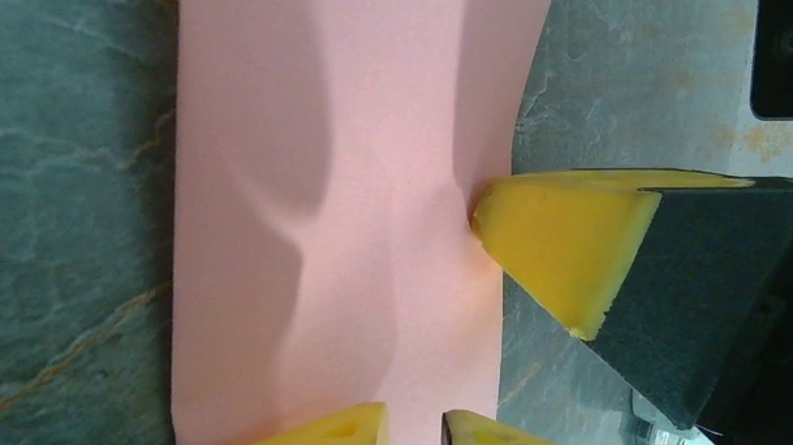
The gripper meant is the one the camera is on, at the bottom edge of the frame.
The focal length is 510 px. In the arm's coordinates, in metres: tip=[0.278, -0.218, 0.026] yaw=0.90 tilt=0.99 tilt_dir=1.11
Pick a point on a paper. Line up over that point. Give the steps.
Paper: at (354, 67)
Going straight down, the gripper lands at: (353, 413)
Gap right in the image ≈ 0.003 m
Gap up in the image ≈ 0.065 m
Image right, in the arm's axes = (cos(yaw), sin(yaw)) = (cos(0.90), sin(0.90)) = (0.622, 0.783)
Image up, in the arm's axes = (-sin(yaw), cos(yaw)) = (-0.783, 0.622)
Move = gap right · image right + gap up · image up = 0.003 · (0.622, 0.783) + 0.065 · (-0.783, 0.622) = (-0.049, 0.043) m
Goal = tip + move = (0.278, -0.218) + (-0.049, 0.043) = (0.229, -0.175) m
Length of the move = √((-0.049)² + 0.043²) = 0.065 m
Already lined up (within 0.02 m)? 0.065 ≥ 0.02, so no
